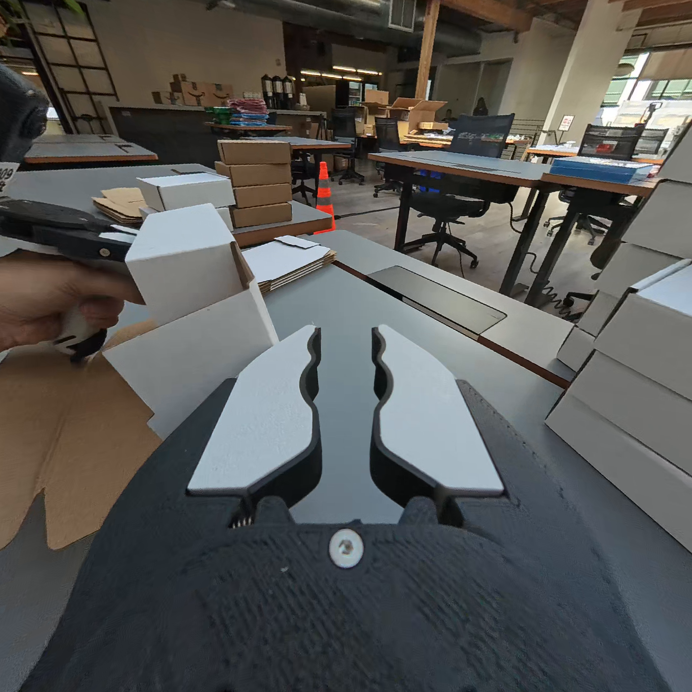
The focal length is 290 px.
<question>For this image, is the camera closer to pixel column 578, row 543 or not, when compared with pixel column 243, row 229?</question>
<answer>Yes</answer>
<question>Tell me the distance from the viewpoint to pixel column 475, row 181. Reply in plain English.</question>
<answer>Roughly 167.6 centimeters.</answer>
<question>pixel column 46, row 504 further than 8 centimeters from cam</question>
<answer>Yes</answer>
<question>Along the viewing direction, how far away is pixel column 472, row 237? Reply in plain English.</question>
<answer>The depth is 310.8 centimeters.</answer>
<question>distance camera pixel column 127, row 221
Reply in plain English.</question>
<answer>Maybe 67.5 centimeters.</answer>
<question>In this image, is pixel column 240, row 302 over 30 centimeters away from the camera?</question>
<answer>No</answer>
